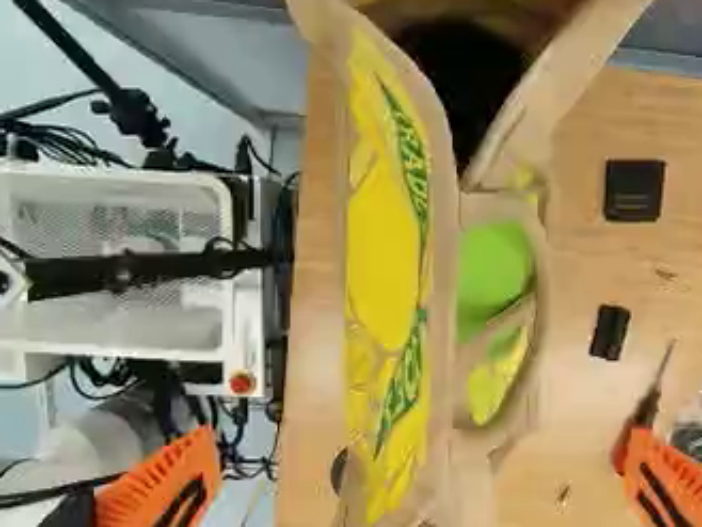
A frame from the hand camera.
Q: Estimate the distance from the camera to the surface at (52, 178).
A: 23.7 inches.
Q: Tell me the distance between the surface at (579, 476) and the surface at (357, 289).
A: 13.9 inches.
Q: hey which is further back, the surface at (579, 476) or the surface at (186, 114)
A: The surface at (186, 114).
Q: distance from camera to the surface at (229, 146)?
A: 52.9 inches.
Q: distance from camera to the surface at (357, 289)?
A: 20.5 inches.
Q: distance from camera to the surface at (318, 297)?
A: 23.3 inches.
